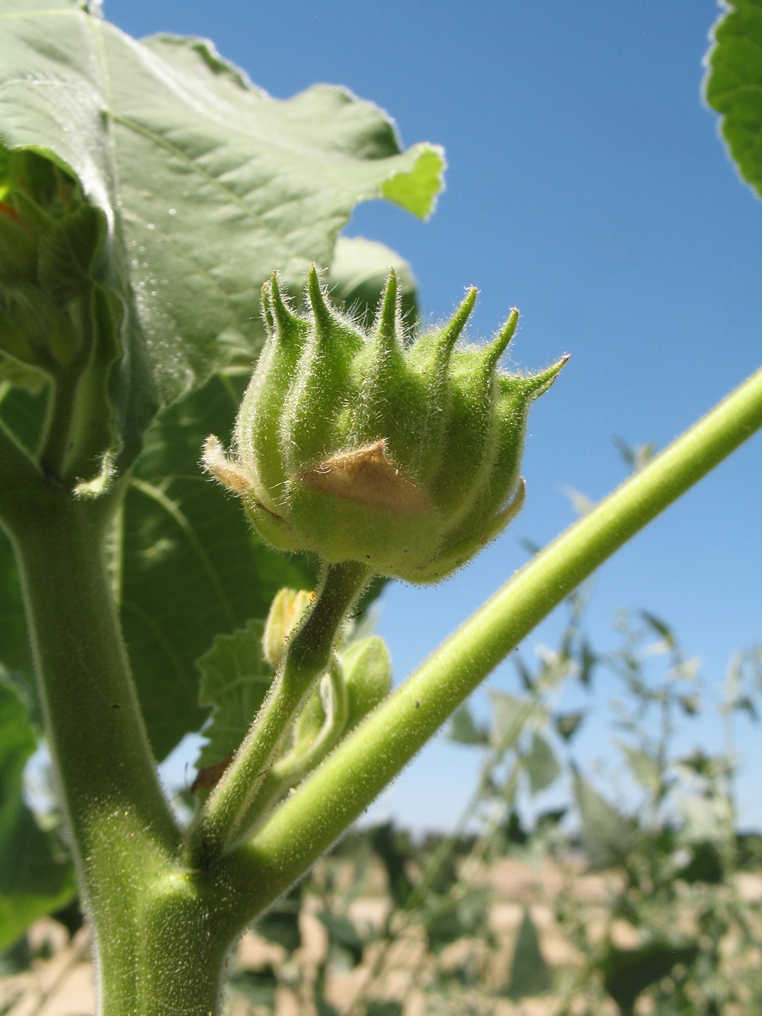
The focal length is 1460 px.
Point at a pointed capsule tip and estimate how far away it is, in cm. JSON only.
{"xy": [459, 319], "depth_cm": 9.4}
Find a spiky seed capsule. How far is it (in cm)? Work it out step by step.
Position in the image: (378, 438)
Edge pixels: (241, 414), (518, 463)
Size in the image = sqrt((518 - 241)**2 + (463 - 414)**2) = 281 px
Physical size ~ 1.9 cm
Distance = focal length * physical size / size in the image = 1460 * 1.9 / 281 = 9.9 cm
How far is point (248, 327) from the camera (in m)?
0.126
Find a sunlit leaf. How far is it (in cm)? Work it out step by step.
Position in the image: (233, 689)
Edge pixels: (216, 761), (249, 622)
Size in the image = sqrt((249 - 216)**2 + (761 - 622)**2) = 143 px
Physical size ~ 1.2 cm
Distance = focal length * physical size / size in the image = 1460 * 1.2 / 143 = 12.3 cm
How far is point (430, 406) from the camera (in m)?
0.096
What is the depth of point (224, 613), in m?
0.161
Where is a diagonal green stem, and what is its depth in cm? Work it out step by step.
Position in the image: (276, 713)
Edge pixels: (197, 866), (353, 561)
Size in the image = sqrt((353 - 197)**2 + (866 - 561)**2) = 343 px
Physical size ~ 2.3 cm
Distance = focal length * physical size / size in the image = 1460 * 2.3 / 343 = 9.8 cm
